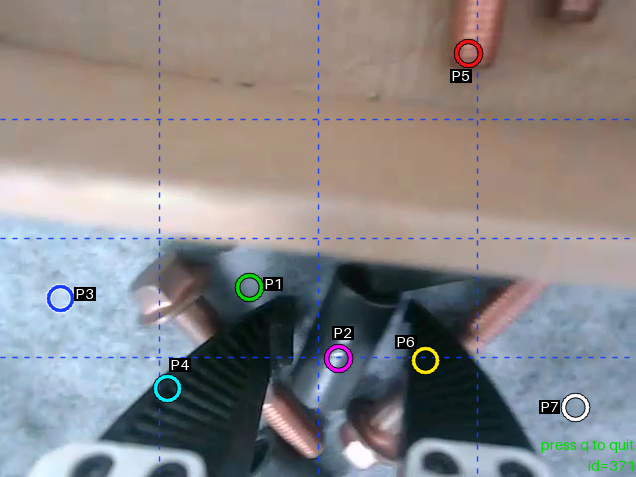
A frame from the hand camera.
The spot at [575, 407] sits 0.128m from the camera.
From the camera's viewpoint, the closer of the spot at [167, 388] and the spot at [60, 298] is the spot at [167, 388].
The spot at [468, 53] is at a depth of 0.080m.
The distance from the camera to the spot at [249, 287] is 0.112m.
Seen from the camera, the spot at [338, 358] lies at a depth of 0.103m.
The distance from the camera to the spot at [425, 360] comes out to 0.099m.
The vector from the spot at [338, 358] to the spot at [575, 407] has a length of 0.076m.
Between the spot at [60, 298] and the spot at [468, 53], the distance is 0.110m.
